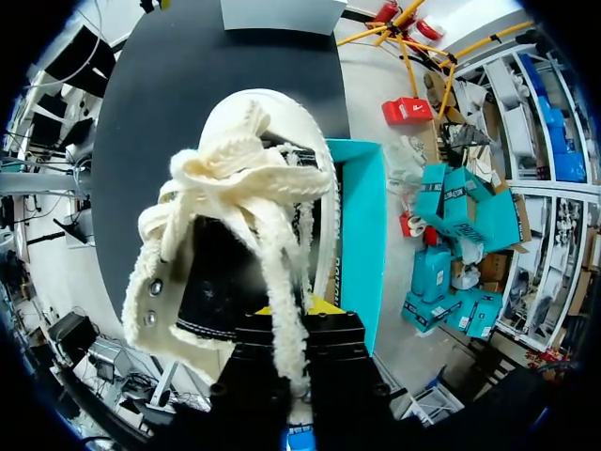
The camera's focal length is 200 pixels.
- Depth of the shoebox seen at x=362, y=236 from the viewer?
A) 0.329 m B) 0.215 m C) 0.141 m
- A
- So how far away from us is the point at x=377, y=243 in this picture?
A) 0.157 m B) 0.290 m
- B
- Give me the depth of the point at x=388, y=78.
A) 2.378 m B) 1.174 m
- B
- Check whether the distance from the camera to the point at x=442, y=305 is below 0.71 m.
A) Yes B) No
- B
